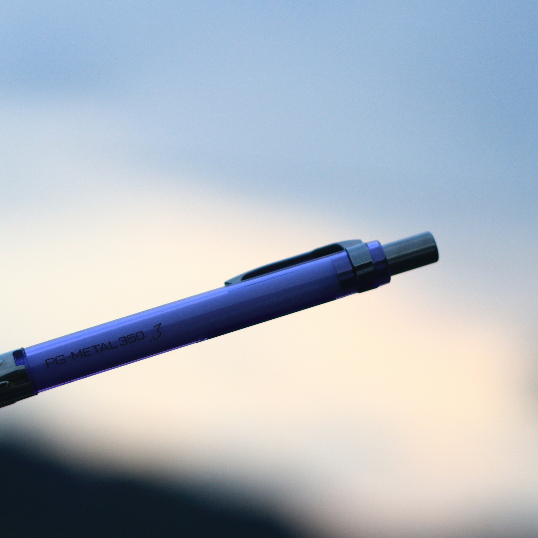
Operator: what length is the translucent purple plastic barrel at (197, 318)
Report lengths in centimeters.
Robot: About 7.5 centimeters, I think.
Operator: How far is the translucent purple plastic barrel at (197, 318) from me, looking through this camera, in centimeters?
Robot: I'd estimate 12.1 centimeters.
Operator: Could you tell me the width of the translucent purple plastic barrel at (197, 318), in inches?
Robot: Approximately 0.3 inches.
